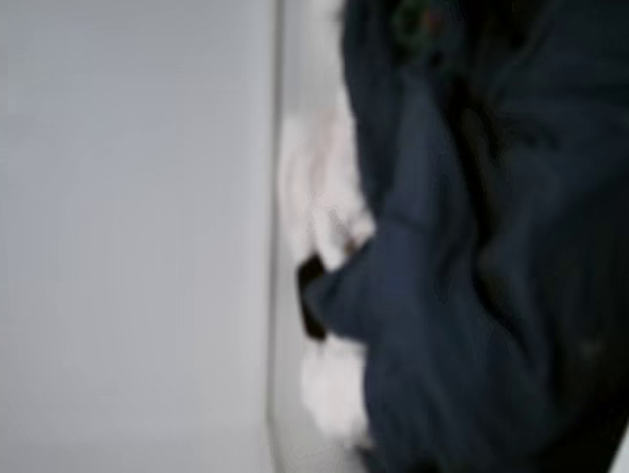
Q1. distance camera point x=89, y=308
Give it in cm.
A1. 120.6 cm

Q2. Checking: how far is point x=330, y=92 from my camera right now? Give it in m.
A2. 1.072 m

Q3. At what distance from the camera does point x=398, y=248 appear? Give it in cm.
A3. 61.5 cm

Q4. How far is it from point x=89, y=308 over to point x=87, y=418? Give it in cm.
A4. 33.4 cm

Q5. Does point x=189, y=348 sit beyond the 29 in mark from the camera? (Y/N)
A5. Y

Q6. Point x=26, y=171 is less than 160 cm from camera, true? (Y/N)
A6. Y

